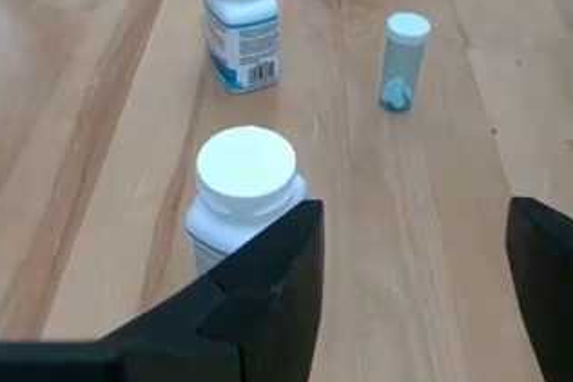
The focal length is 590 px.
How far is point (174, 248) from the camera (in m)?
0.29
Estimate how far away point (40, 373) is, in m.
0.04
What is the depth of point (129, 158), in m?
0.34
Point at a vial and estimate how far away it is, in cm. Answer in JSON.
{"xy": [410, 28], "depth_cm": 35.6}
